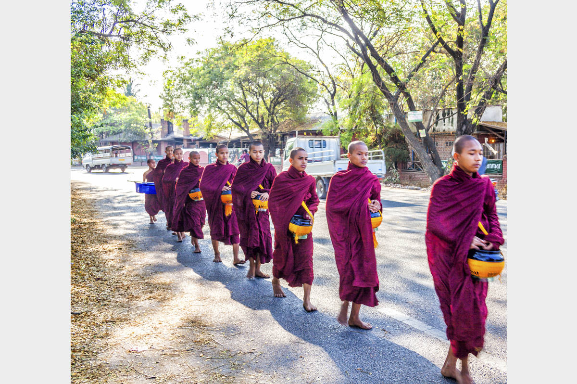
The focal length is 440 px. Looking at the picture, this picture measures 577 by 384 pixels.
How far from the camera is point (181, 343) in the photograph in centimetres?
411

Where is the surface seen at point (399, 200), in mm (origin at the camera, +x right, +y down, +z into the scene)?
(4032, 322, 15984)

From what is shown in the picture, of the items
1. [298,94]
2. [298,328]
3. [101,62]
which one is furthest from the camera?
[298,94]

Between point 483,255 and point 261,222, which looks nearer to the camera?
point 483,255

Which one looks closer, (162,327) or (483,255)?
(483,255)

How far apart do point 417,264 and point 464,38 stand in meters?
10.6

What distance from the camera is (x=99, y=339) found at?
4.23 meters

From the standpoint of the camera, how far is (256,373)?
351cm

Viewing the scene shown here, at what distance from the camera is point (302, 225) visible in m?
4.77

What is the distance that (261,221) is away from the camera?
6.24m

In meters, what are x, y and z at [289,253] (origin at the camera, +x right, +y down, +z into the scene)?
(0.01, 0.70, 5.02)

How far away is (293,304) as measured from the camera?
5180mm

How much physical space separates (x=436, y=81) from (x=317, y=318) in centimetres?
2098

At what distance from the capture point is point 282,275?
5.11m

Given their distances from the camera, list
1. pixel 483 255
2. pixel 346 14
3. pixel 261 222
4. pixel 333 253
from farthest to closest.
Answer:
pixel 346 14
pixel 333 253
pixel 261 222
pixel 483 255

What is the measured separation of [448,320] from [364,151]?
1.83m

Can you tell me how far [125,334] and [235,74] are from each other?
2574 cm

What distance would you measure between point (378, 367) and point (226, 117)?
3030 centimetres

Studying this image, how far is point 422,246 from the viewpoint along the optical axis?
833cm

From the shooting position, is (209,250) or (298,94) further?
(298,94)

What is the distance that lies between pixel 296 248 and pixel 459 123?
12.9 metres

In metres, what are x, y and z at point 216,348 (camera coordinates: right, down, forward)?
(-0.65, 1.41, 3.99)

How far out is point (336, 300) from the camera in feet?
17.4
